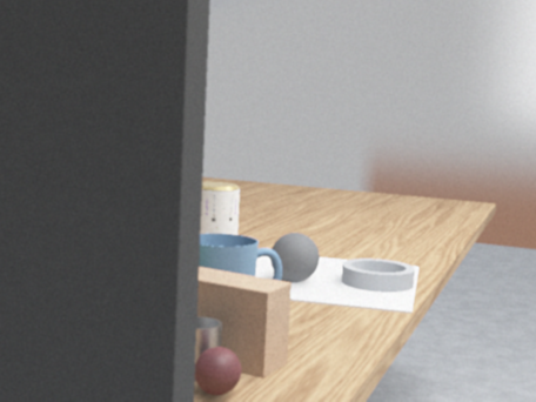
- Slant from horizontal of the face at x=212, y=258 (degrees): 89°
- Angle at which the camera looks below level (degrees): 8°
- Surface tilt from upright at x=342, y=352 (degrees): 90°
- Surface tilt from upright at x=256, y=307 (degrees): 0°
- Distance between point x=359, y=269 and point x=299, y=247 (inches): 3 inches
